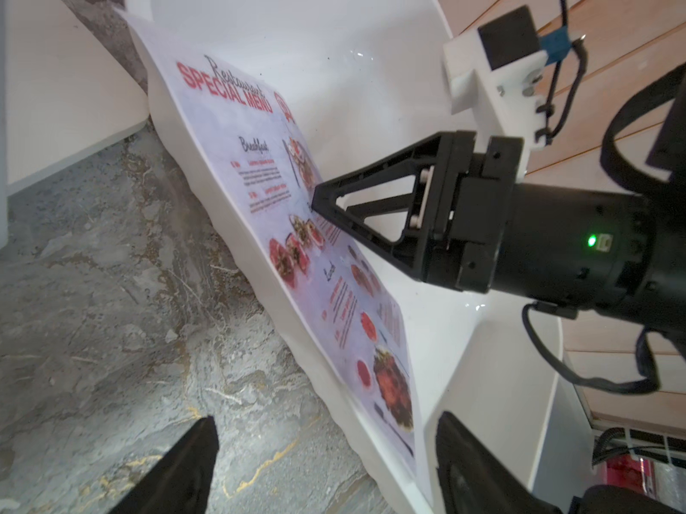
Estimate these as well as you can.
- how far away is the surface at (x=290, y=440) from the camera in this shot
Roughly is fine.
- ~178 mm
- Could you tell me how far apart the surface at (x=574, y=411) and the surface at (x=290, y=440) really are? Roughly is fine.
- ~499 mm
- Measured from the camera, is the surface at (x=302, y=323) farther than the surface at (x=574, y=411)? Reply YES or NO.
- NO
